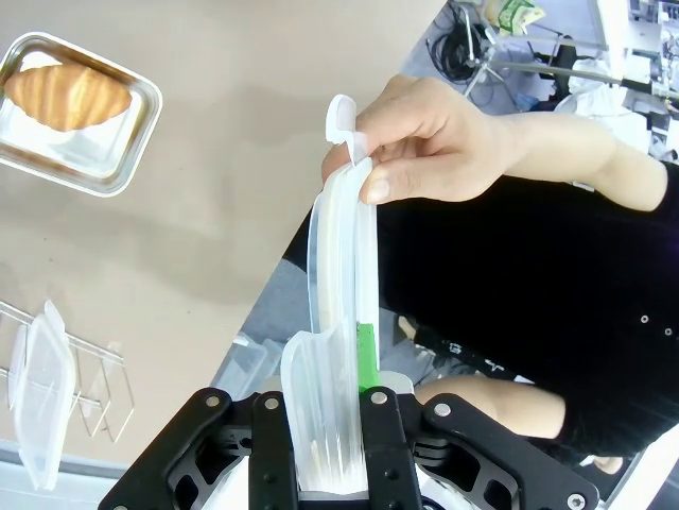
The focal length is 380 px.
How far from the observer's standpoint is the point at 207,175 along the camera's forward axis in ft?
1.510

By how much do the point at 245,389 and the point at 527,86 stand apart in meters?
2.940

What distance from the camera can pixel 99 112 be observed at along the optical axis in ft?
1.034

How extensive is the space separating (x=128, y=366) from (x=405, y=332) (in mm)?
2366

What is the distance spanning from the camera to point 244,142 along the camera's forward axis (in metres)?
0.475

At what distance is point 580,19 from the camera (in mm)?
1791

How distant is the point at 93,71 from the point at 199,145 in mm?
167

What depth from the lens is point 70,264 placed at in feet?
1.249

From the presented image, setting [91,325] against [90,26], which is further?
[91,325]

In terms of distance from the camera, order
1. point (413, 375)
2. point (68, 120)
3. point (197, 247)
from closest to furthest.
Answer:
point (68, 120)
point (197, 247)
point (413, 375)

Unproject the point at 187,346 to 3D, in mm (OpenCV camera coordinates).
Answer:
(-223, 121, 529)

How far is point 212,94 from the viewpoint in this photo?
1.382ft

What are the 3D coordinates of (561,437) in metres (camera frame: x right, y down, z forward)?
(0.315, 0.244, 0.442)

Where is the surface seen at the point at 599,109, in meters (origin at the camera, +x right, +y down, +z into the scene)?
(1.890, -1.114, 2.177)

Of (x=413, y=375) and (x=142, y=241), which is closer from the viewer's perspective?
(x=142, y=241)

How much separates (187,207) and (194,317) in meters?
0.160

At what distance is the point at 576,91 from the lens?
225.9 centimetres

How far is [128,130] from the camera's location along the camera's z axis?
1.222 ft

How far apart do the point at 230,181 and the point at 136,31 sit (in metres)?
0.230

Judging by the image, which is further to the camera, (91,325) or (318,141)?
(318,141)

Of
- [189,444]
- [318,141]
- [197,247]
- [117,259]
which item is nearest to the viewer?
[189,444]

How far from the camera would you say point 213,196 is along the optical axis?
0.476m

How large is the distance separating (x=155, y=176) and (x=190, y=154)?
51 mm
